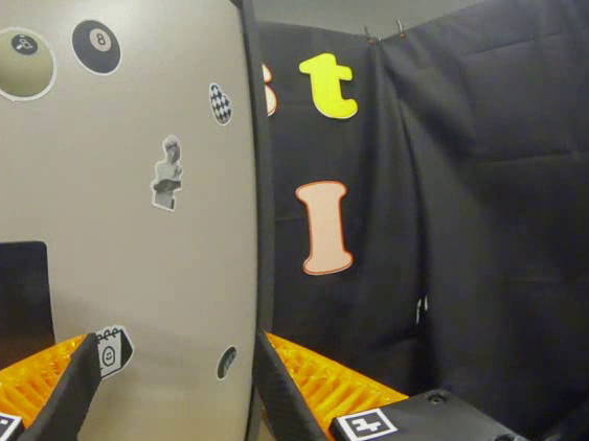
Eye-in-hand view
Prompt: How much distance separates the camera from the spot at pixel x=375, y=244 in millimeters?
Response: 985

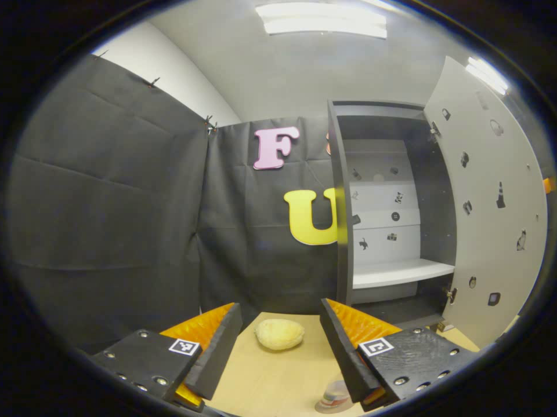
Prompt: How much distance separates the camera from the spot at pixel x=391, y=171 in millimeters?
Response: 720

